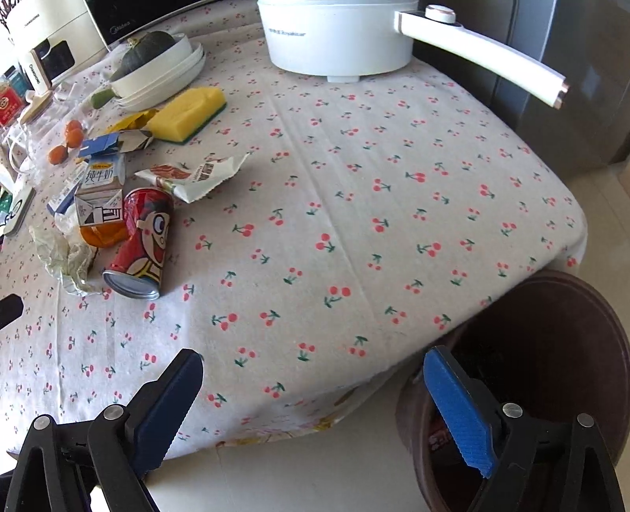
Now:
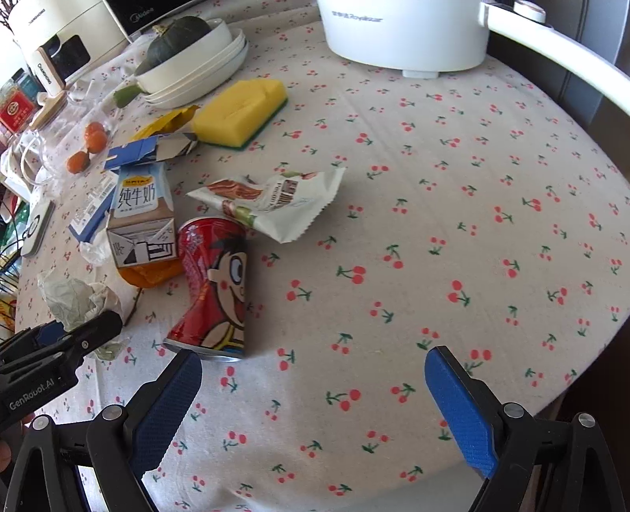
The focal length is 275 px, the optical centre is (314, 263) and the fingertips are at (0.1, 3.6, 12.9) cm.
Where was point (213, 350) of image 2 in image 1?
[135, 278]
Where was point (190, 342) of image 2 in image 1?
[119, 270]
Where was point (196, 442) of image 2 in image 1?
[121, 365]
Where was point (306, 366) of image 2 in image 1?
[201, 296]
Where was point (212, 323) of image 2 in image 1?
[135, 257]
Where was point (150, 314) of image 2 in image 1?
[102, 268]
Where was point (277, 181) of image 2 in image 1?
[200, 165]
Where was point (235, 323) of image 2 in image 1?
[153, 261]
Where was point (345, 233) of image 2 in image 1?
[244, 201]
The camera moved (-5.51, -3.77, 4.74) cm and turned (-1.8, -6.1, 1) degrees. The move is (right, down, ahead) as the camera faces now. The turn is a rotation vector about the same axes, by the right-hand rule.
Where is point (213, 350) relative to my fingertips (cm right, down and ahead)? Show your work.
Match in image 1: (135, 278)
Lens distortion: large, but it mostly cancels out here
With the camera's turn undone = (135, 278) rotated by (1.8, 6.1, -1) degrees = (175, 271)
Parallax in y = 271 − 350 = -79 px
Pixels from centre = 271 − 263 = 8 px
Depth = (focal length × move down − pixels from centre × move ahead) ÷ parallax = (275 × (-3.77) − 8 × 4.74) ÷ (-79) = (-1036.75 − 37.92) ÷ (-79) = -1074.67 ÷ (-79) = 13.6 cm
Right of the camera ≈ -5.5 cm
Down from the camera ≈ 4.7 cm
From the fingertips = (right, down, depth) − fingertips = (-5.5, 4.7, 13.6) − (0.1, 3.6, 12.9) = (-5.6, 1.1, 0.7) cm
Would the fingertips close on that exact spot? no
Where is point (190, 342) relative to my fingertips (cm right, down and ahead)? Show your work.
Match in image 1: (119, 270)
Lens distortion: large, but it mostly cancels out here
With the camera's turn undone = (119, 270) rotated by (1.8, 6.1, -1) degrees = (160, 264)
Parallax in y = 264 − 342 = -78 px
Pixels from centre = 264 − 263 = 1 px
Depth = (focal length × move down − pixels from centre × move ahead) ÷ parallax = (275 × (-3.77) − 1 × 4.74) ÷ (-78) = (-1036.75 − 4.74) ÷ (-78) = -1041.49 ÷ (-78) = 13.4 cm
Right of the camera ≈ -6.8 cm
Down from the camera ≈ 4.3 cm
From the fingertips = (right, down, depth) − fingertips = (-6.8, 4.3, 13.4) − (0.1, 3.6, 12.9) = (-6.9, 0.7, 0.5) cm
Would the fingertips close on that exact spot? no
